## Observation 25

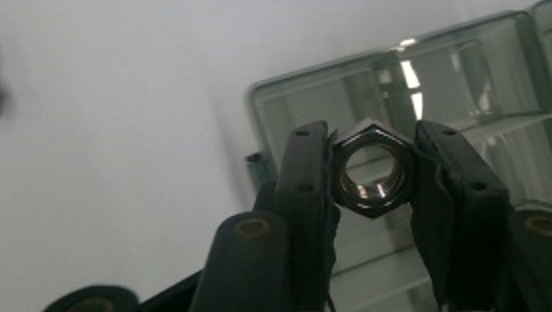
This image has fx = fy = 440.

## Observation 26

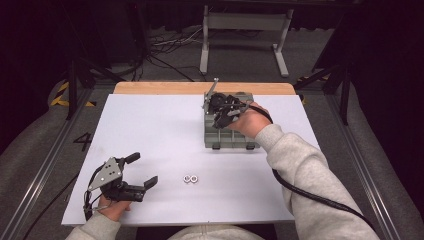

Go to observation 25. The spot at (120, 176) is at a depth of 8.4 inches.
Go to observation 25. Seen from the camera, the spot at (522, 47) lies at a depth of 8.2 inches.
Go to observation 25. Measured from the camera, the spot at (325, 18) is 8.4 inches away.
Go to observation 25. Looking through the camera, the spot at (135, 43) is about 8.3 inches away.
